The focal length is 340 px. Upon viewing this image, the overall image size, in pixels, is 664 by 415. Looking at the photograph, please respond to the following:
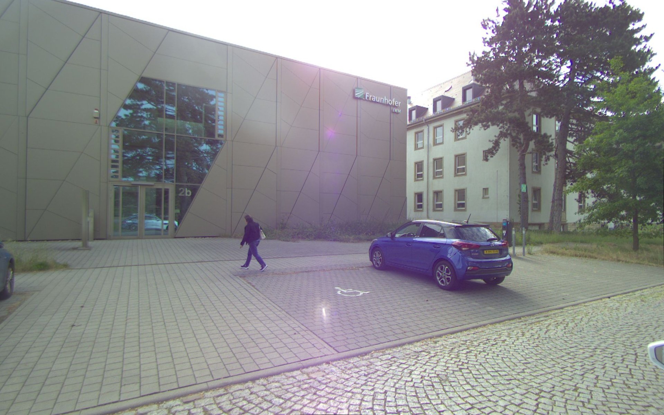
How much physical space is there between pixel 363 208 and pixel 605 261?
42.8 feet

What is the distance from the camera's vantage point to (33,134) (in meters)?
14.0

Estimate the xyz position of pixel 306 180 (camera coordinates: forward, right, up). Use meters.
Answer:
(20.20, -1.69, 1.66)

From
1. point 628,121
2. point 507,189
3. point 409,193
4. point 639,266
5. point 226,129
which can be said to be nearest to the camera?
point 639,266

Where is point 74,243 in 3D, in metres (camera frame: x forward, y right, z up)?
(12.75, -9.74, -1.21)

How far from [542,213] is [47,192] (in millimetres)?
37124

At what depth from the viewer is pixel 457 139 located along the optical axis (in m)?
34.7

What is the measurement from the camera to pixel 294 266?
9.30 meters

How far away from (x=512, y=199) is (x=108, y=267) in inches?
1215

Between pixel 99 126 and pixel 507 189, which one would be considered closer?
pixel 99 126

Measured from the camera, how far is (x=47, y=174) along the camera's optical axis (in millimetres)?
14249

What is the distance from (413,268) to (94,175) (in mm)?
14411

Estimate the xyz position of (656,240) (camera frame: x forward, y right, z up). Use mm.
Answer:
(17828, 16845, -1534)

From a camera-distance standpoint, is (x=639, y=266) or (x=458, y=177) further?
(x=458, y=177)

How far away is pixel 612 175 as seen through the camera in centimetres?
1418

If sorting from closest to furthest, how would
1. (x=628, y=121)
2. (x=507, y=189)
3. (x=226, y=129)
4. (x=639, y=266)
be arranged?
(x=639, y=266) < (x=628, y=121) < (x=226, y=129) < (x=507, y=189)

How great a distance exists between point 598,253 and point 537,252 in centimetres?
208

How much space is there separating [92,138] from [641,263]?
21.9 meters

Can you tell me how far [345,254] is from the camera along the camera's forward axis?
11872 millimetres

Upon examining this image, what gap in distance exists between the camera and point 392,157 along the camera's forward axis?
23.6 m

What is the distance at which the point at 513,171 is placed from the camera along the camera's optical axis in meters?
30.6

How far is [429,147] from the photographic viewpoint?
3810 cm

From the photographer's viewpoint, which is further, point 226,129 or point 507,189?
point 507,189
